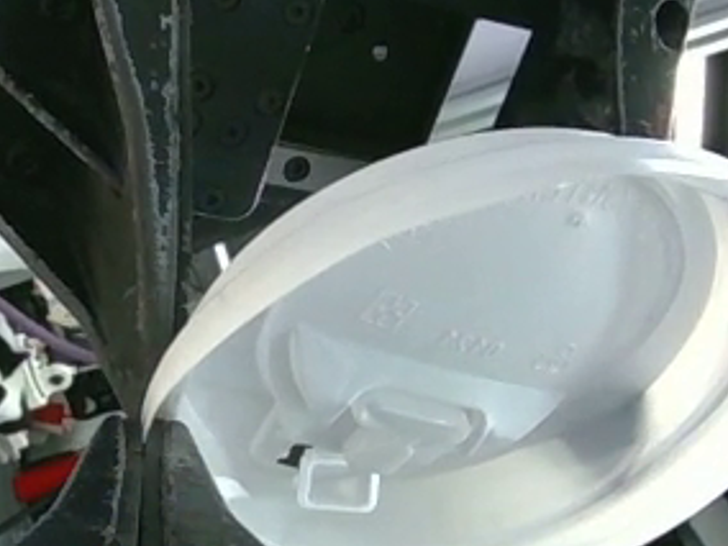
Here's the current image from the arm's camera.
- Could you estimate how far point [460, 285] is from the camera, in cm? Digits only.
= 14.8
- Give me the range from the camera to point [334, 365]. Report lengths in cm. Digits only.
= 15.4
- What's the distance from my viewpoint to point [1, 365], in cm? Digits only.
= 103.0
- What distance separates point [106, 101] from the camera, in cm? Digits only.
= 18.2
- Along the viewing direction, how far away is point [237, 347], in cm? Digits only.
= 14.5
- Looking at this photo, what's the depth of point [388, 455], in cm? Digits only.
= 17.5
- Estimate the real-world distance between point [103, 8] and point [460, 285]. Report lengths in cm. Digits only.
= 6.9
